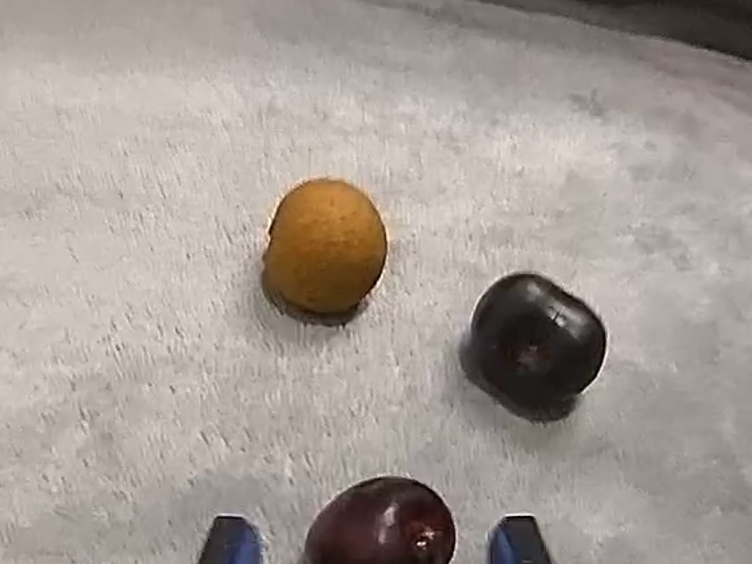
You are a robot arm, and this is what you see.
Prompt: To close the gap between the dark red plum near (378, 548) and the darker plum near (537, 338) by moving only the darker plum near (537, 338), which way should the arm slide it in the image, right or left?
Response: Left

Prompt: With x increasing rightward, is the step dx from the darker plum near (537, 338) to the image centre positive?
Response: No

